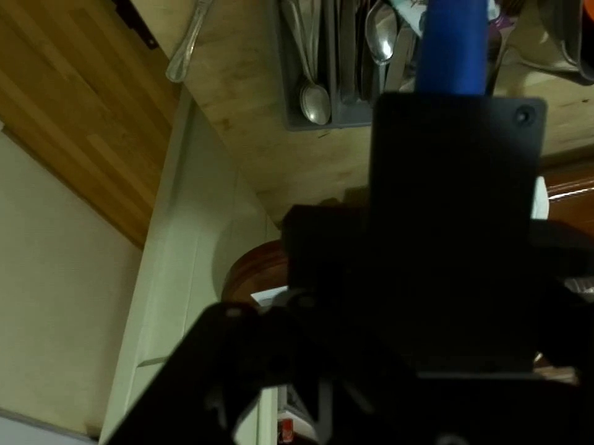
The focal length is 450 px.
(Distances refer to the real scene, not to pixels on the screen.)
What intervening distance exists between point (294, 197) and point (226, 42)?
0.300 metres

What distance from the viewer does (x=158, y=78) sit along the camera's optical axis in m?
1.618

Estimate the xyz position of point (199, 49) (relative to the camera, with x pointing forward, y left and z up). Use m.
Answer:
(0.583, 0.121, 0.218)

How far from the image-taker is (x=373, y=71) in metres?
0.577

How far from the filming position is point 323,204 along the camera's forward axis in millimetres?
817

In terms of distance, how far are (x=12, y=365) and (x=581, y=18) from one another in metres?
1.797

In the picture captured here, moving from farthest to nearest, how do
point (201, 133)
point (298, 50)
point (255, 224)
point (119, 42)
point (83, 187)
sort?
1. point (83, 187)
2. point (119, 42)
3. point (201, 133)
4. point (255, 224)
5. point (298, 50)

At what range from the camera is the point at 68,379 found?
1.760 m

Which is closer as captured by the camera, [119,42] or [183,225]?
[183,225]

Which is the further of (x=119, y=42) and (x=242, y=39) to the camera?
(x=119, y=42)

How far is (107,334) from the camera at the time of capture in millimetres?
2007

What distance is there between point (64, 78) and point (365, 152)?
52.14 inches

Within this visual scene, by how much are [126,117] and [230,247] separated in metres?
0.997

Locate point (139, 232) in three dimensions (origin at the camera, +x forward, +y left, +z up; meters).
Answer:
(2.288, 0.763, -0.050)

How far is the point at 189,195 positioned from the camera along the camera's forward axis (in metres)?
1.105

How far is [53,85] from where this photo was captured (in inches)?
64.56

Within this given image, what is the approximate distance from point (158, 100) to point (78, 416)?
1200 millimetres

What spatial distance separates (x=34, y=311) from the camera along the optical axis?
170.1 cm

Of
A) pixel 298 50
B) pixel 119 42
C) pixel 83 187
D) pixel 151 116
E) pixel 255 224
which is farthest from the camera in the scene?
pixel 83 187

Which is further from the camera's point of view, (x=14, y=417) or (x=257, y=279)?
(x=14, y=417)

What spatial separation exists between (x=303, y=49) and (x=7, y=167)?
1604 mm

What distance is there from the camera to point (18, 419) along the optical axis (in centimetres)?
153.5

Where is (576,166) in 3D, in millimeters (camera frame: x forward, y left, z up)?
(689, -446, 89)
